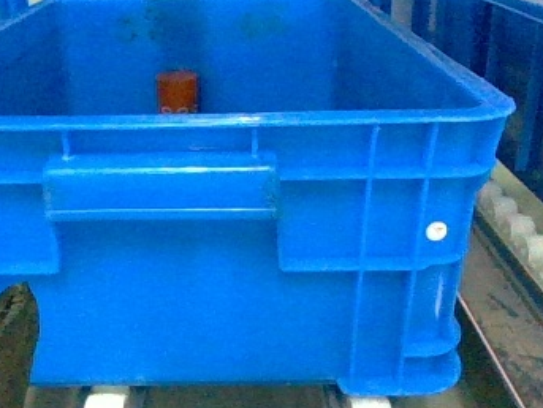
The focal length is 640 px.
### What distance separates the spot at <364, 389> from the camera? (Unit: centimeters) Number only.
33.3

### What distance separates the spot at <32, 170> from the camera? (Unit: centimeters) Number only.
28.0

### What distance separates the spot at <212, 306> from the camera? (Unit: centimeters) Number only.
30.8

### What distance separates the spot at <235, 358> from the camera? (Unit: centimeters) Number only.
32.4

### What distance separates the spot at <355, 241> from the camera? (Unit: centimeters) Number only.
30.1

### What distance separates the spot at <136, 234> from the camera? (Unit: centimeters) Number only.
28.9

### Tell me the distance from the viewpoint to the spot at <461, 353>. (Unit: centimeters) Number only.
38.8

